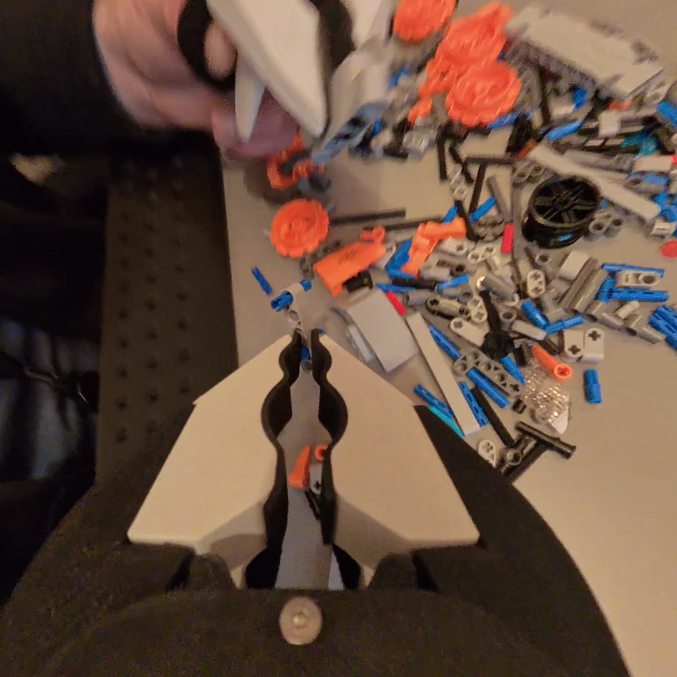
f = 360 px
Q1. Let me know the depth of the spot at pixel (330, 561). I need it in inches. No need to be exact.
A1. 7in

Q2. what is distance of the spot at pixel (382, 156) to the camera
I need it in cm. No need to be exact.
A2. 26cm

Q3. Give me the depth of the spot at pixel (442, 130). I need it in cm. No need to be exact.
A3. 25cm

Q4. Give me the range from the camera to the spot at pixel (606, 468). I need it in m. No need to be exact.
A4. 0.17m

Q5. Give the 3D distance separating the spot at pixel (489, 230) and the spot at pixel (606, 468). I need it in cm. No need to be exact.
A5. 13cm

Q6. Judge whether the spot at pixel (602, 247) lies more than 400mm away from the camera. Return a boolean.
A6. false

